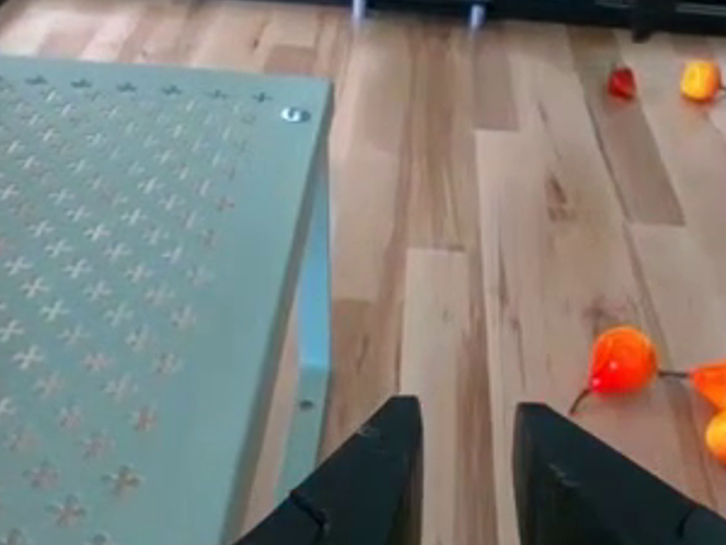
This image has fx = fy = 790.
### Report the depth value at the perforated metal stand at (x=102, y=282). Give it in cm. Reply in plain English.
The perforated metal stand at (x=102, y=282) has a depth from the camera of 20.5 centimeters.

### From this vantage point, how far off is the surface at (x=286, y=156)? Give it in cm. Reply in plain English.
The range from the camera to the surface at (x=286, y=156) is 25.2 centimeters.

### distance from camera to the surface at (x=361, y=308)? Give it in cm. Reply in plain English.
From the viewpoint of this photo, the surface at (x=361, y=308) is 42.6 centimeters away.

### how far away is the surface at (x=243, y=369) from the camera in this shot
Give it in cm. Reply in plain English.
In this image, the depth of the surface at (x=243, y=369) is roughly 18.4 centimeters.

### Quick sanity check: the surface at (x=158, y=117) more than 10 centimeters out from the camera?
yep

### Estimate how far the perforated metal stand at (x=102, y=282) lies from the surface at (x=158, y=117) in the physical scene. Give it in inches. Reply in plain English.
The straight-line distance between the surface at (x=158, y=117) and the perforated metal stand at (x=102, y=282) is 3.3 inches.

